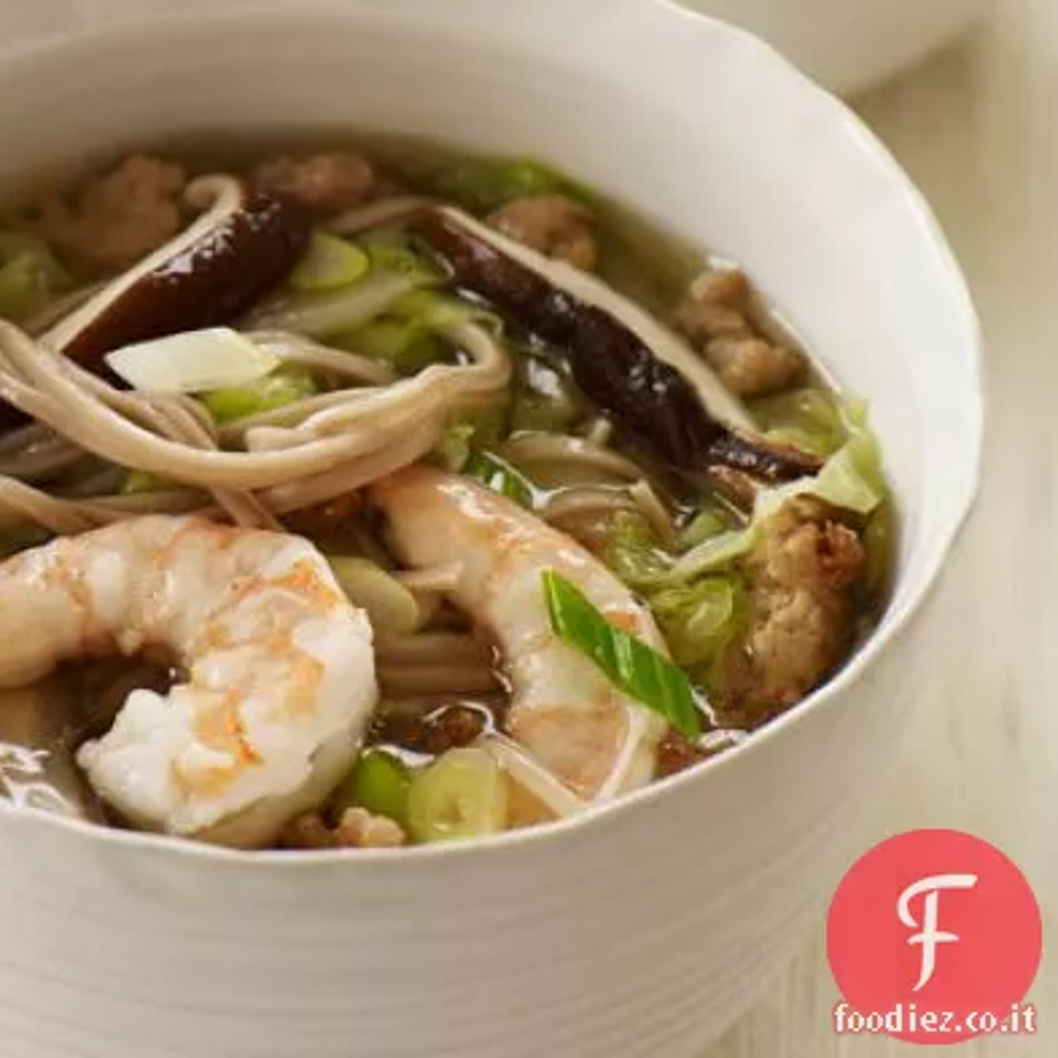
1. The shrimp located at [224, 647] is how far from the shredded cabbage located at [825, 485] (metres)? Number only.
0.072
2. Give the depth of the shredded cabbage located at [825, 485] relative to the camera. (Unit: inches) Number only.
16.3
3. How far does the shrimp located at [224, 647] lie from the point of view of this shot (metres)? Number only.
0.387
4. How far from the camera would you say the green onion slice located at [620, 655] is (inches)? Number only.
15.4
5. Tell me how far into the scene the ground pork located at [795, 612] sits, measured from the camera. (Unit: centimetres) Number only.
40.6
